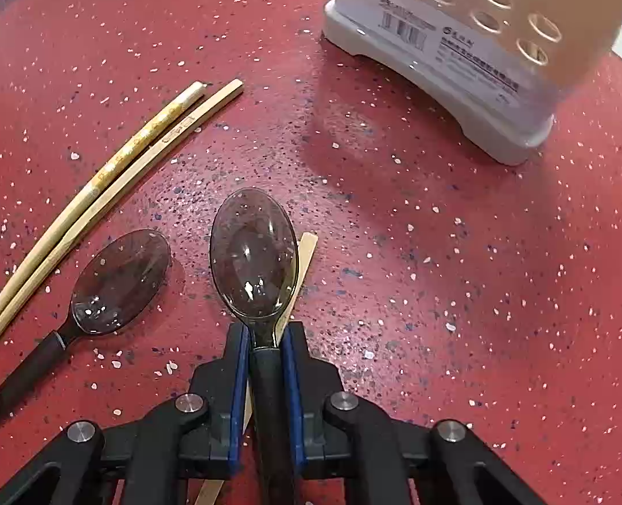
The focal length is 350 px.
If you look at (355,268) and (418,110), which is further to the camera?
(418,110)

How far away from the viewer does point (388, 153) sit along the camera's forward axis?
164 mm

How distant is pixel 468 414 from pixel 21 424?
18.9 centimetres

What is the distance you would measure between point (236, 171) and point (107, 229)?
0.06 m

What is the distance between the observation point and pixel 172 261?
136 millimetres

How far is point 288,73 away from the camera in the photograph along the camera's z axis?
0.18 meters

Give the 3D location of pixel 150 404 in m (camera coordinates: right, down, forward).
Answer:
(-0.058, 0.058, 0.114)

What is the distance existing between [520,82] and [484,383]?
13.3 cm

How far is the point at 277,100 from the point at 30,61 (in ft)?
0.71

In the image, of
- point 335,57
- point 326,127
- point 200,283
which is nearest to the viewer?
point 200,283

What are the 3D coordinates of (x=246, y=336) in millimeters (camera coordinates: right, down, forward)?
(-20, 26, 107)

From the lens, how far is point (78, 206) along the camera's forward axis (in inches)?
5.31

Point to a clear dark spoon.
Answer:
(255,251)

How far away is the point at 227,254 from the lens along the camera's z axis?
0.12m

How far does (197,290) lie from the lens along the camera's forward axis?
13.2 cm

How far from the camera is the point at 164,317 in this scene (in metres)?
0.13

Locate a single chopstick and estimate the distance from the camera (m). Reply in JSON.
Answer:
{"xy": [301, 268], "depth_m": 0.137}

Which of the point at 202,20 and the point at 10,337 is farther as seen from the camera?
the point at 202,20

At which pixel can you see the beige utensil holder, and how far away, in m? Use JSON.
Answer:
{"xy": [473, 4], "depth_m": 0.114}

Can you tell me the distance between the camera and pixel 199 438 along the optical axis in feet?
0.22
